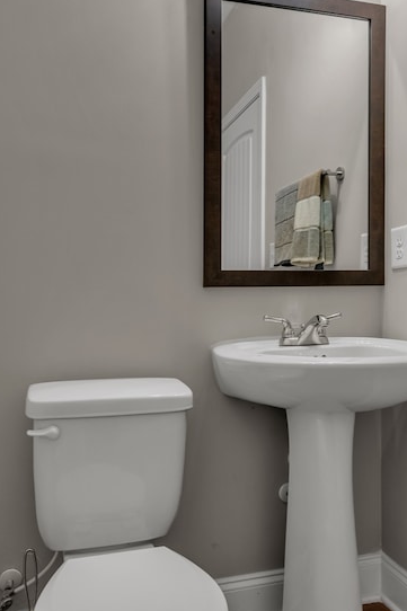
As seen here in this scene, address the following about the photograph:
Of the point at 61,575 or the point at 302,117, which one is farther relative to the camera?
the point at 302,117

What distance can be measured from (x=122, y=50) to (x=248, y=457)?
4.05ft

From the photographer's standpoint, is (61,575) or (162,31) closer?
(61,575)

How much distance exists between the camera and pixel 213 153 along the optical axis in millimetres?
1786

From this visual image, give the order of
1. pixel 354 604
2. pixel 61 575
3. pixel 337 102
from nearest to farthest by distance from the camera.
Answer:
pixel 61 575 → pixel 354 604 → pixel 337 102

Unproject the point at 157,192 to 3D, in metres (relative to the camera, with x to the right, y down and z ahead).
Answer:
(-0.13, -0.32, 1.78)

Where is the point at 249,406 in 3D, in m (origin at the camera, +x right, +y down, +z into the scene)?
(0.14, 0.30, 1.87)

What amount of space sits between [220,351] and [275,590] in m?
0.79

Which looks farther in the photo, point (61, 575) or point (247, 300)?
point (247, 300)

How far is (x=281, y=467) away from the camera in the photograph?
6.27 ft

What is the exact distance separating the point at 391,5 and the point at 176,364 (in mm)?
1310

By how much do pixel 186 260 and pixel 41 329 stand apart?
441mm

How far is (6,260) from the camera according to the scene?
5.53 ft

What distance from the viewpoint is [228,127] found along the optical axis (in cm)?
180

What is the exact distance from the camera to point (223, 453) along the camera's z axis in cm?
186

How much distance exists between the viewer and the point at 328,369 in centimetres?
140

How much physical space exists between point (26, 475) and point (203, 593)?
0.71 m

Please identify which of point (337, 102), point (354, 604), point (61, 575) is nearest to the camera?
point (61, 575)

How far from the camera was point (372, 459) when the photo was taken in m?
2.00

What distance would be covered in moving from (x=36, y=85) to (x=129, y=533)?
3.87ft

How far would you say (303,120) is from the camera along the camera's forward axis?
1.88m

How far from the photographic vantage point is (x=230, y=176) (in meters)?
1.81

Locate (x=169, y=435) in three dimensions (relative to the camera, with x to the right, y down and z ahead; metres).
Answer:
(-0.08, 0.32, 1.55)
